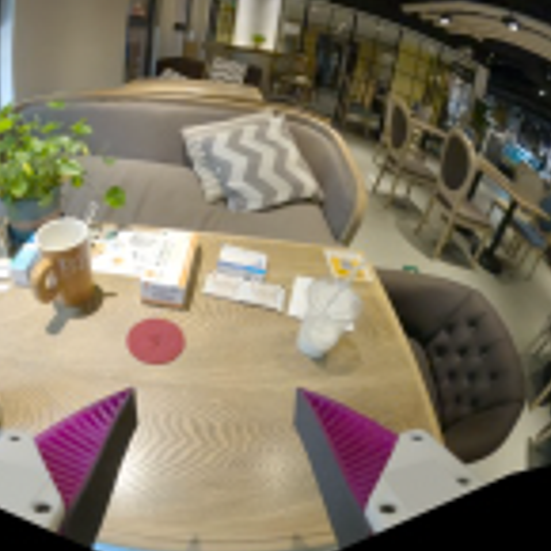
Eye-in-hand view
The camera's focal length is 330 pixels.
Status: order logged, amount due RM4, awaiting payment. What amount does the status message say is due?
RM4
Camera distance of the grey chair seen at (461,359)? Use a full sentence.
Relative to the camera, the grey chair seen at (461,359) sits at a depth of 0.8 metres.
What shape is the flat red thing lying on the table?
It is round, like a disc.
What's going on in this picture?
A gripper with two purple-lined fingers is held over a wooden table with a mug, a plant, small boxes and other items on it, in a room with a sofa and chairs that looks like a café.
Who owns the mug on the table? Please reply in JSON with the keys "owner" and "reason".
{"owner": null, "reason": "The photo can't show who the mug belongs to."}
